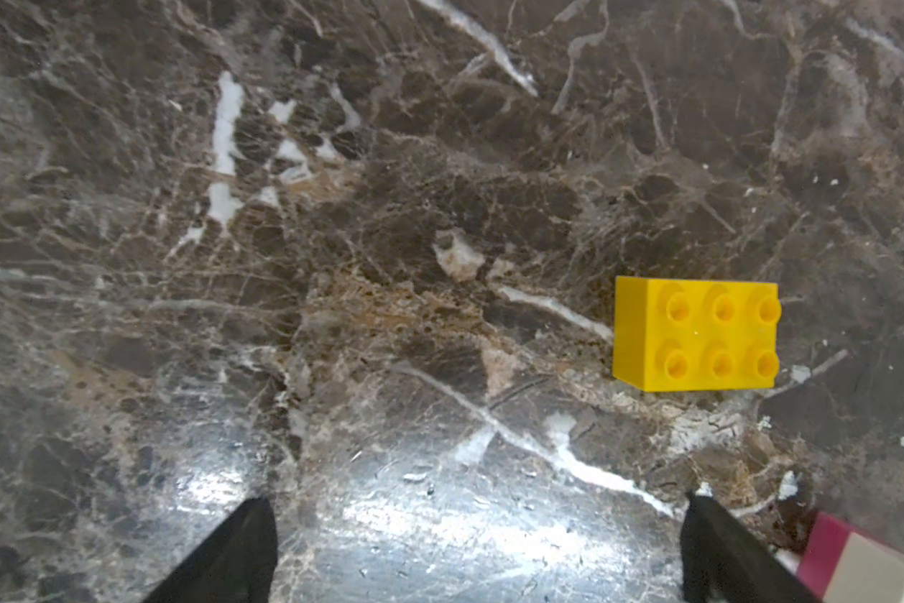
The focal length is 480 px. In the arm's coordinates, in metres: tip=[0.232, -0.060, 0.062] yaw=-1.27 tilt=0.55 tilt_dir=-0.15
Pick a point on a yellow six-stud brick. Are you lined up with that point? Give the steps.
Yellow six-stud brick: pixel (696, 333)
Spot straight below the gripper: (430, 433)
Offset right in the image: about 0.078 m
Offset up in the image: about 0.028 m
Image right, in the arm's axes = (cos(yaw), sin(yaw)) = (cos(-1.27), sin(-1.27)) = (0.296, -0.955)
Image up, in the arm's axes = (-sin(yaw), cos(yaw)) = (0.955, 0.296)
Move = offset right * image right + offset up * image up = 0.078 * (0.296, -0.955) + 0.028 * (0.955, 0.296) = (0.050, -0.066) m
Target = tip + move = (0.232, -0.060) + (0.050, -0.066) = (0.282, -0.126) m
Length of the move = sqrt(0.050^2 + (-0.066)^2) = 0.083 m
Lined up (within 0.02 m)? 0.083 >= 0.02, so no
